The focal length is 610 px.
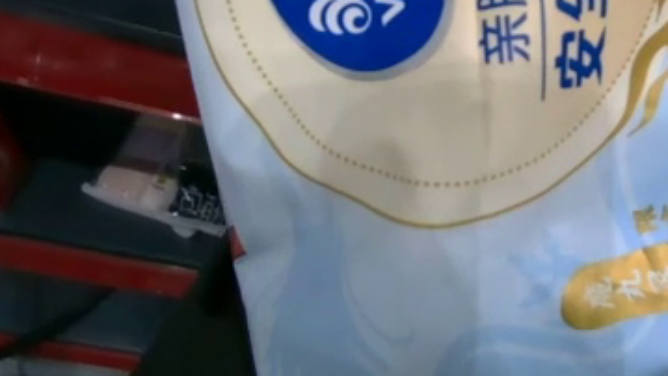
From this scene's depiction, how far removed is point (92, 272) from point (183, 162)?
0.16 meters

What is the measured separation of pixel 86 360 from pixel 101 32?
884mm

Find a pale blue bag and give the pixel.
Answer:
(464, 101)

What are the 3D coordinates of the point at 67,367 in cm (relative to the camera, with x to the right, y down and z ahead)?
(-44.4, 30.3, 112.5)

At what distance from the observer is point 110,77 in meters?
0.35

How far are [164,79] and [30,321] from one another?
0.88 m

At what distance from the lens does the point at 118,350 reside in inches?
42.48

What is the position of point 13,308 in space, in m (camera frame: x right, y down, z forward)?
(-0.511, 0.193, 1.081)

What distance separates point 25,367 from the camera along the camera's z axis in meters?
1.12

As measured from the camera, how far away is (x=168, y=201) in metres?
0.72

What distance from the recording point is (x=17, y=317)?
1.08m

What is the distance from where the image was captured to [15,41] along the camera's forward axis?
1.129 feet

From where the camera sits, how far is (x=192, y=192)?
72.9 cm

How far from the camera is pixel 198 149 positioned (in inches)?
29.12
